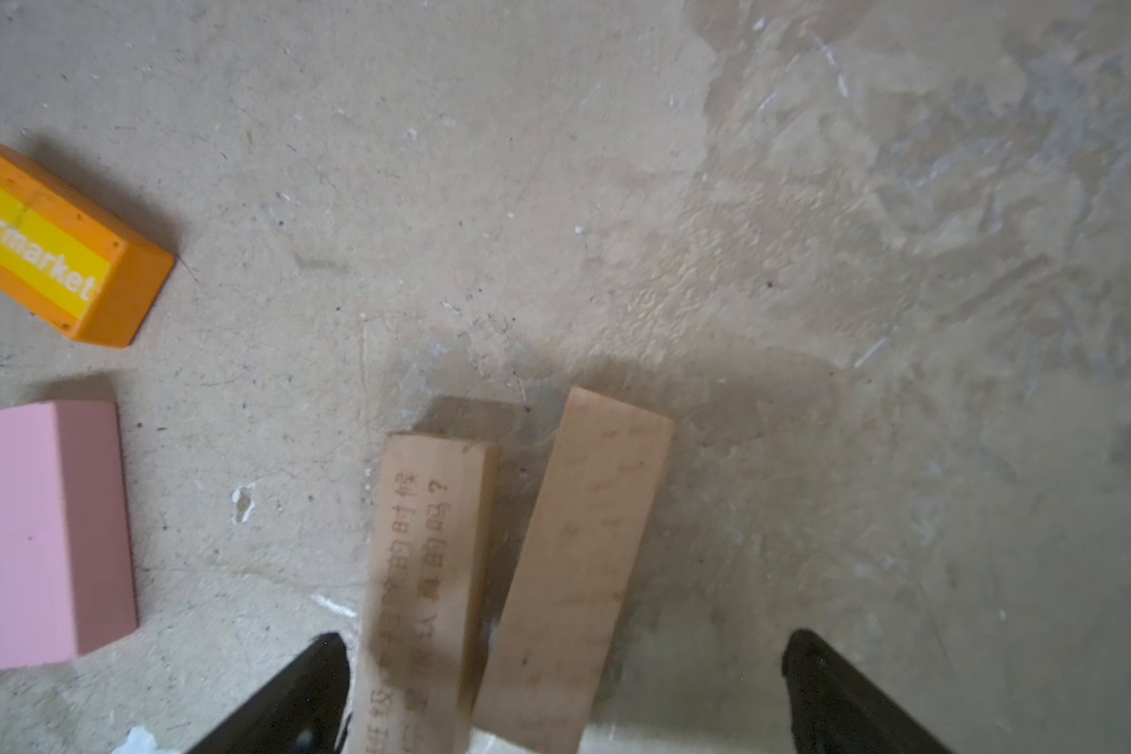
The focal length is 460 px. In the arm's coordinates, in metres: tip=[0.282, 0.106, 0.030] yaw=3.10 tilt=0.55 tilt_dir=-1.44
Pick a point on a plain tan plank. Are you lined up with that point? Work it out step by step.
Plain tan plank: pixel (553, 637)
Spot straight below the gripper: (562, 645)
Error right in the picture ~ -0.002 m
Error up in the picture ~ 0.001 m
Picture right, in the arm's axes = (cos(yaw), sin(yaw)) = (cos(3.10), sin(3.10)) = (-0.999, 0.042)
Picture up, in the arm's axes = (-sin(yaw), cos(yaw)) = (-0.042, -0.999)
Move = error right * picture right + error up * picture up = -0.002 * (-0.999, 0.042) + 0.001 * (-0.042, -0.999) = (0.002, -0.001) m
New position = tip + move = (0.282, 0.106) + (0.002, -0.001) = (0.284, 0.105) m
Distance to move = sqrt(0.002**2 + (-0.001)**2) = 0.002 m
Lined up (within 0.02 m)? 0.002 < 0.02, so yes
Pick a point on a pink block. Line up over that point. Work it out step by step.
Pink block: pixel (42, 489)
Spot straight below the gripper: (562, 645)
Error right in the picture ~ -0.127 m
Error up in the picture ~ 0.032 m
Picture right, in the arm's axes = (cos(yaw), sin(yaw)) = (cos(3.10), sin(3.10)) = (-0.999, 0.042)
Picture up, in the arm's axes = (-sin(yaw), cos(yaw)) = (-0.042, -0.999)
Move = error right * picture right + error up * picture up = -0.127 * (-0.999, 0.042) + 0.032 * (-0.042, -0.999) = (0.126, -0.037) m
New position = tip + move = (0.282, 0.106) + (0.126, -0.037) = (0.408, 0.069) m
Distance to move = sqrt(0.126**2 + (-0.037)**2) = 0.131 m
Lined up already (within 0.02 m)? 0.131 >= 0.02, so no
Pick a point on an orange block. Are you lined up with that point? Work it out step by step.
Orange block: pixel (56, 245)
Spot straight below the gripper: (562, 645)
Error right in the picture ~ -0.127 m
Error up in the picture ~ 0.089 m
Picture right, in the arm's axes = (cos(yaw), sin(yaw)) = (cos(3.10), sin(3.10)) = (-0.999, 0.042)
Picture up, in the arm's axes = (-sin(yaw), cos(yaw)) = (-0.042, -0.999)
Move = error right * picture right + error up * picture up = -0.127 * (-0.999, 0.042) + 0.089 * (-0.042, -0.999) = (0.123, -0.094) m
New position = tip + move = (0.282, 0.106) + (0.123, -0.094) = (0.405, 0.012) m
Distance to move = sqrt(0.123**2 + (-0.094)**2) = 0.155 m
Lined up (within 0.02 m)? 0.155 >= 0.02, so no
